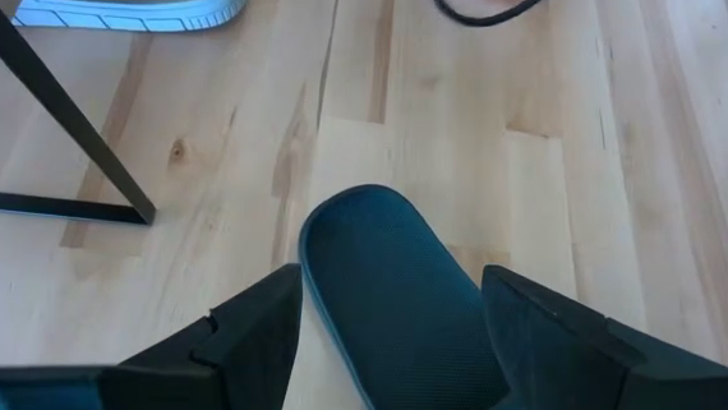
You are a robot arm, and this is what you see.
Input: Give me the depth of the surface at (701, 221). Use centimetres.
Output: 29.6 cm.
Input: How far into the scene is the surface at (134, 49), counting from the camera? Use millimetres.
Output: 275 mm.
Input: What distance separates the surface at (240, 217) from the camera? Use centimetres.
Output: 24.5 cm.
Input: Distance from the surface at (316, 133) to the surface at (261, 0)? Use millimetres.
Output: 119 mm.
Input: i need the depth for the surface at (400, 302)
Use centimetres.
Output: 21.7 cm.
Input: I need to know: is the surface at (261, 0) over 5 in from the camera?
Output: Yes.
